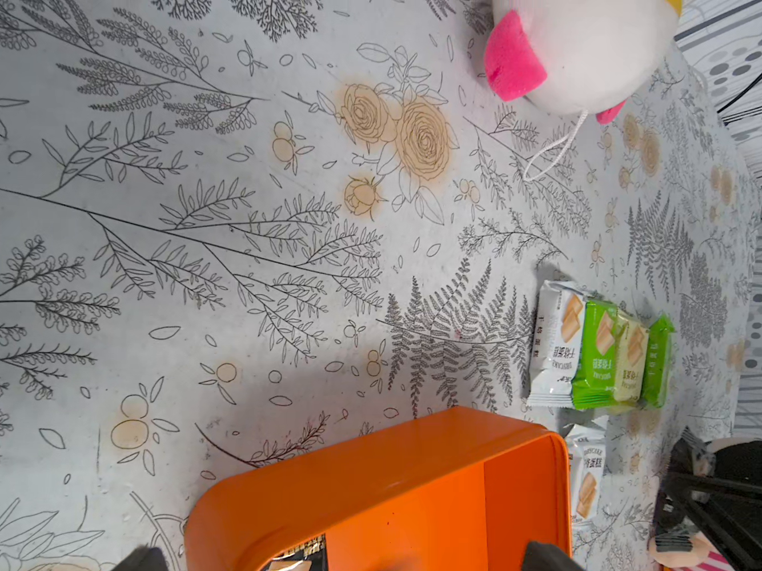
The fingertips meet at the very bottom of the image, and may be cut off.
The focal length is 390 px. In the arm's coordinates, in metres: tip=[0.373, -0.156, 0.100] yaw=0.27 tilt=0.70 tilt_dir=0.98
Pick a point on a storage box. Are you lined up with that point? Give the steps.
Storage box: at (462, 502)
Where the gripper would land if lowered straight down: (230, 460)
Offset right in the picture ~ 0.145 m
Offset up in the picture ~ -0.049 m
Picture right, in the arm's axes = (cos(yaw), sin(yaw)) = (cos(0.27), sin(0.27)) = (0.964, 0.267)
Picture up, in the arm's axes = (-sin(yaw), cos(yaw)) = (-0.267, 0.964)
Move = offset right * picture right + offset up * picture up = 0.145 * (0.964, 0.267) + (-0.049) * (-0.267, 0.964) = (0.153, -0.009) m
Goal = tip + move = (0.373, -0.156) + (0.153, -0.009) = (0.526, -0.165) m
Length of the move = sqrt(0.153**2 + (-0.009)**2) = 0.153 m
Lined up (within 0.02 m)? 0.153 >= 0.02, so no
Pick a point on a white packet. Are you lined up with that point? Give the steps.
White packet: at (561, 304)
Where the gripper would land if lowered straight down: (230, 460)
Offset right in the picture ~ 0.223 m
Offset up in the picture ~ 0.069 m
Picture right, in the arm's axes = (cos(yaw), sin(yaw)) = (cos(0.27), sin(0.27)) = (0.964, 0.267)
Picture up, in the arm's axes = (-sin(yaw), cos(yaw)) = (-0.267, 0.964)
Move = offset right * picture right + offset up * picture up = 0.223 * (0.964, 0.267) + 0.069 * (-0.267, 0.964) = (0.197, 0.126) m
Goal = tip + move = (0.373, -0.156) + (0.197, 0.126) = (0.570, -0.030) m
Length of the move = sqrt(0.197**2 + 0.126**2) = 0.234 m
Lined up (within 0.02 m)? 0.234 >= 0.02, so no
